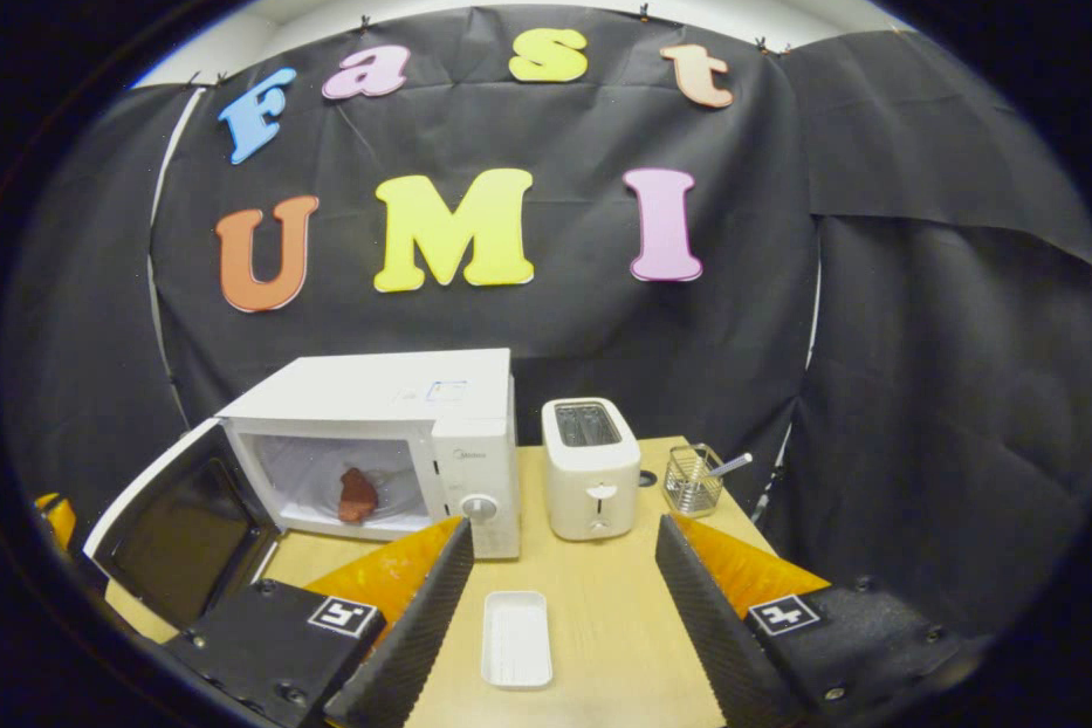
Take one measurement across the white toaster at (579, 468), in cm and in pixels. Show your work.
Actual span ~ 11.9 cm
Edges: (547, 471), (640, 465)
Span in pixels = sqrt((640 - 547)**2 + (471 - 465)**2) = 93 px
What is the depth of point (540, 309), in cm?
80.8
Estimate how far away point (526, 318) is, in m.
0.813
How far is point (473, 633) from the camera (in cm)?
33.1
